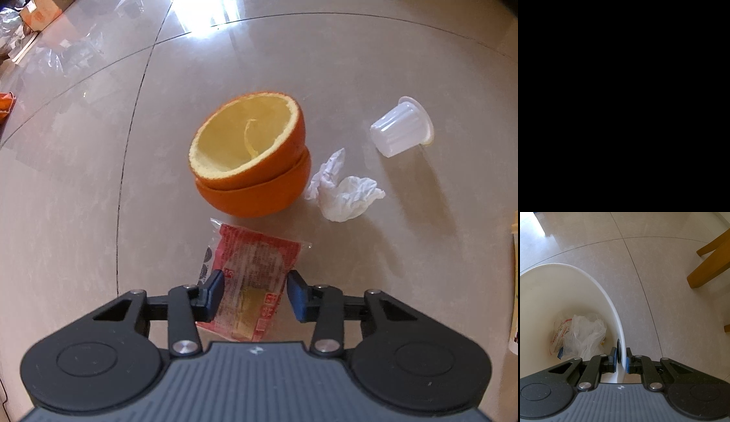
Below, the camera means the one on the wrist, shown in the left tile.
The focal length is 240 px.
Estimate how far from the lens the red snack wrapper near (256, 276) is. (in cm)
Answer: 14.5 centimetres
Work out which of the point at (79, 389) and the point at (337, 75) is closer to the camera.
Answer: the point at (79, 389)
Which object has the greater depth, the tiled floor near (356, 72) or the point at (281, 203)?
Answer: the tiled floor near (356, 72)
